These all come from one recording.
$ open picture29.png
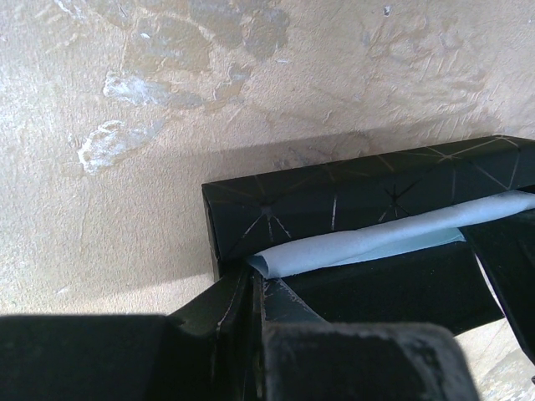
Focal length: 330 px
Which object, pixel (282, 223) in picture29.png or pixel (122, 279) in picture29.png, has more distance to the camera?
Pixel (122, 279) in picture29.png
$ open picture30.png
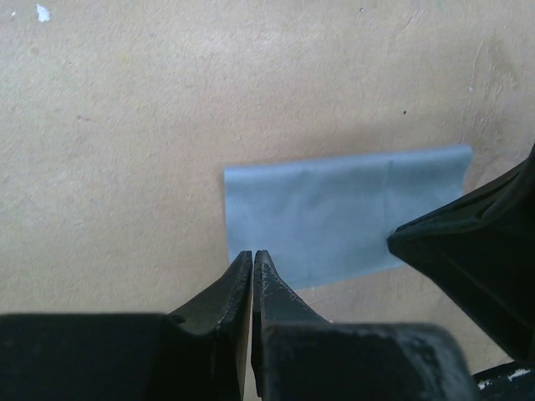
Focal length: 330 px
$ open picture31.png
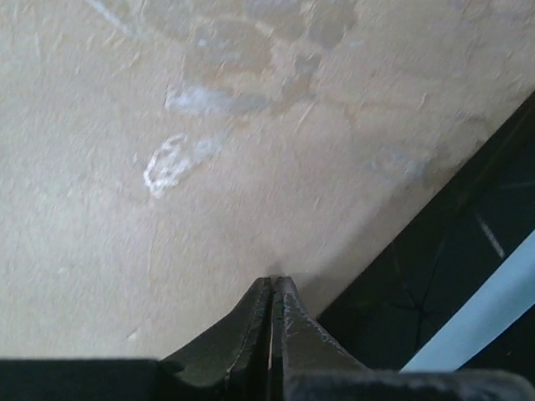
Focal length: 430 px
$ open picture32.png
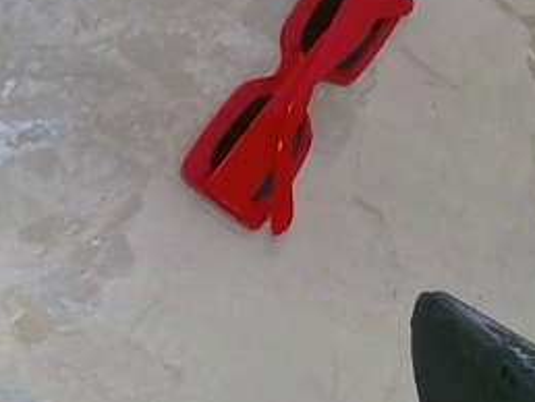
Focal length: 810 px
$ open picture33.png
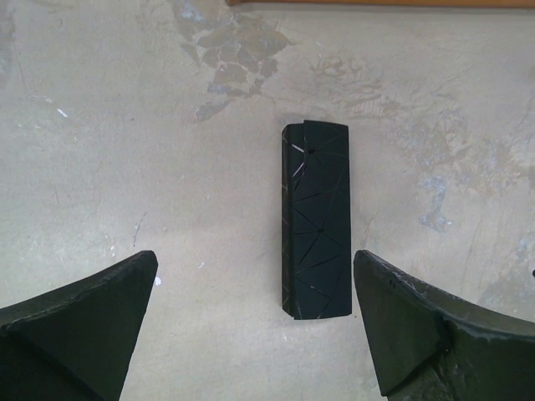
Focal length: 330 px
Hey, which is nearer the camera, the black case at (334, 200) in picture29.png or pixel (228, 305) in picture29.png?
Pixel (228, 305) in picture29.png
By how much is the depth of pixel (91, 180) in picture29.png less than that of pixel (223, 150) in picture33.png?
0.167 m
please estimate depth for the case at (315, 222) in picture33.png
Roughly 0.261 m
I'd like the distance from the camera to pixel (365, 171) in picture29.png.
Roughly 0.134 m
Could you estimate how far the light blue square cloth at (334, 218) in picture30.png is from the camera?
Roughly 0.175 m
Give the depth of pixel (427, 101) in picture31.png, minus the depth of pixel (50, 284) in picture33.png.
-0.108 m
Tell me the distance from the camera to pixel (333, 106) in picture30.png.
Roughly 0.173 m
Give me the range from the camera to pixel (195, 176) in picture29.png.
Roughly 0.132 m
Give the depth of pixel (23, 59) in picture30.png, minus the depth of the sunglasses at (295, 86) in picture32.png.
-0.208 m
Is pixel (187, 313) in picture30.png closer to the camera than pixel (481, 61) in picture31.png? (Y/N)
Y
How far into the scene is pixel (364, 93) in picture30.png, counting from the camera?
Roughly 0.176 m
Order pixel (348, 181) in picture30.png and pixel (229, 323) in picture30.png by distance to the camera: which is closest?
Pixel (229, 323) in picture30.png
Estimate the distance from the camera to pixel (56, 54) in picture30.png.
Roughly 0.142 m
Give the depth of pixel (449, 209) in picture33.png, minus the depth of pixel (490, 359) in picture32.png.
0.220 m
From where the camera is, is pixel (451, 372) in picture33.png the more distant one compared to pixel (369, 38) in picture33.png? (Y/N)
N
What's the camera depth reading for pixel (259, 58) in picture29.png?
Roughly 0.123 m
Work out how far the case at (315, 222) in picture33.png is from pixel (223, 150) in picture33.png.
Roughly 0.102 m
